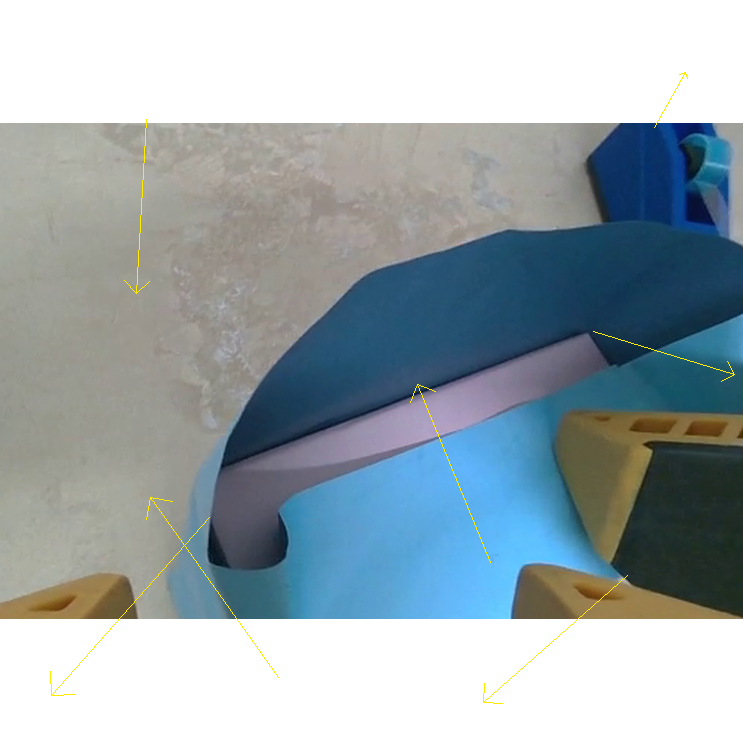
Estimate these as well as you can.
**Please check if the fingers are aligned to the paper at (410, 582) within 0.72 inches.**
No.

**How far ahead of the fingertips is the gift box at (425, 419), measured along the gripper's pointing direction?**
2.9 inches.

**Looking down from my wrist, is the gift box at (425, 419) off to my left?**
No.

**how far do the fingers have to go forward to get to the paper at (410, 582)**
1.5 inches.

